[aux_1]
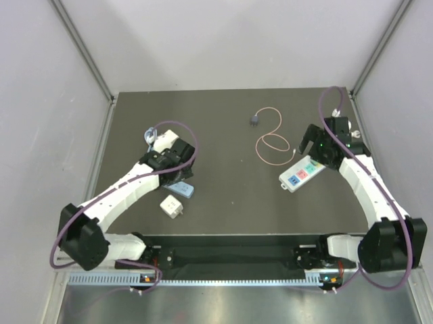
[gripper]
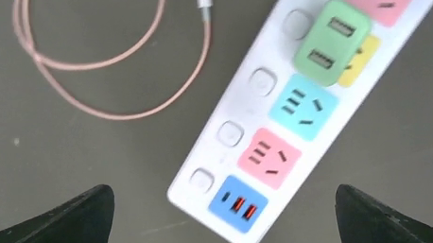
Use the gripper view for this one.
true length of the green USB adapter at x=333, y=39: 3.9 centimetres
